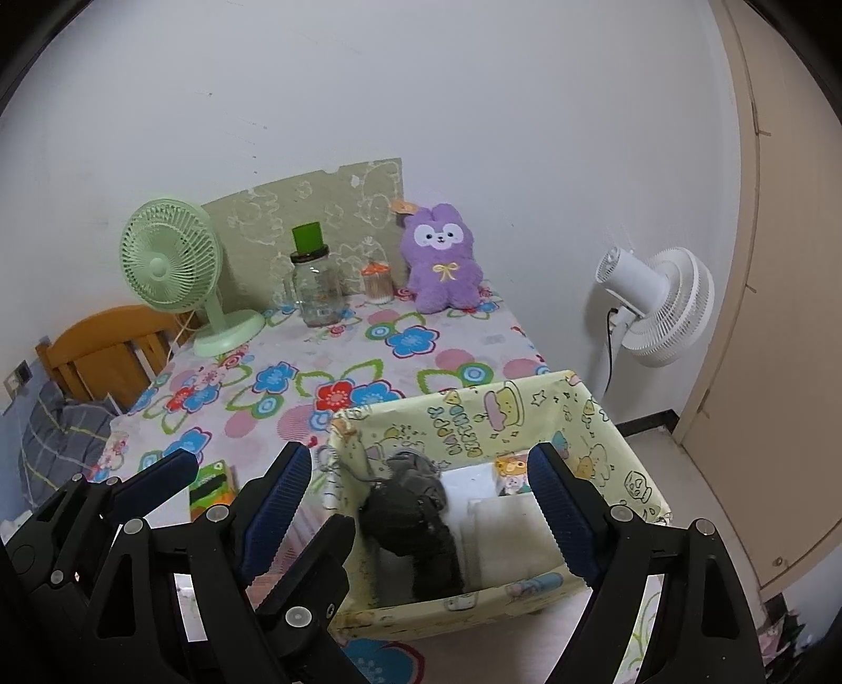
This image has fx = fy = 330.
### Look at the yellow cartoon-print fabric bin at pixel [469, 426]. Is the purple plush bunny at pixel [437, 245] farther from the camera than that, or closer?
farther

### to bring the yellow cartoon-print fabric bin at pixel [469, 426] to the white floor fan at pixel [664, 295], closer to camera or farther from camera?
farther

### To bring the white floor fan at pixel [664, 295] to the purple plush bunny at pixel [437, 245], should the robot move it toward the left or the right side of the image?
left

